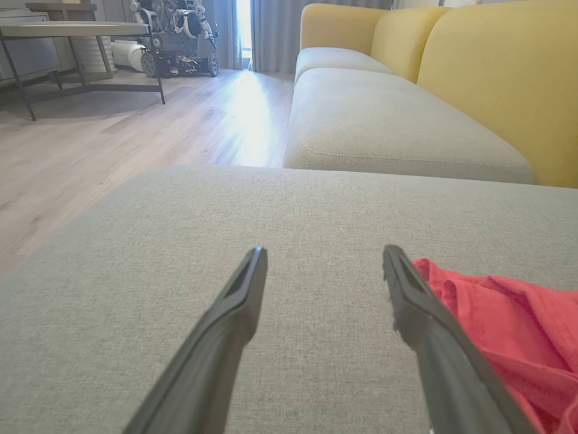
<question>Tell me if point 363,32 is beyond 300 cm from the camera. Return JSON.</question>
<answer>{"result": false}</answer>
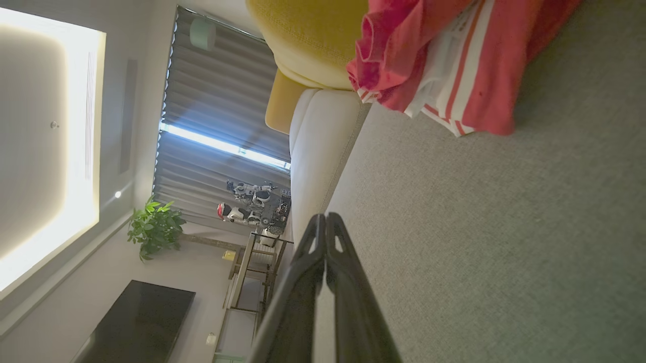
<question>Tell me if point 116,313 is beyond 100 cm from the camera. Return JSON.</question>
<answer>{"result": true}</answer>
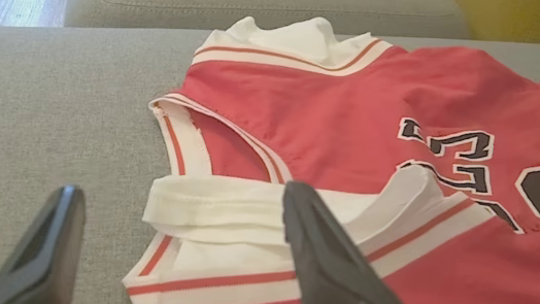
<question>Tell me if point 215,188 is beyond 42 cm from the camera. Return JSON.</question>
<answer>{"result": false}</answer>
